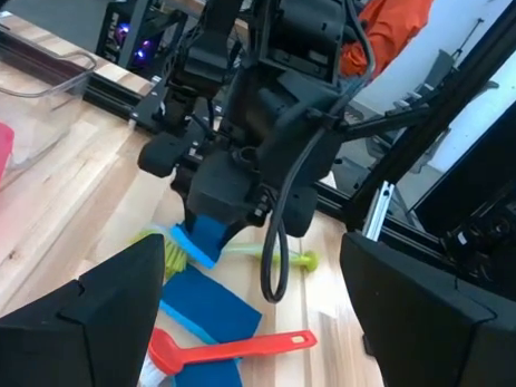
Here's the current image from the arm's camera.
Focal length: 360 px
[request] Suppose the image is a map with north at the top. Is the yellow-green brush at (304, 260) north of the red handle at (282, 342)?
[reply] Yes
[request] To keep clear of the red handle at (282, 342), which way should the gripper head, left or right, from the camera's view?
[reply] Left
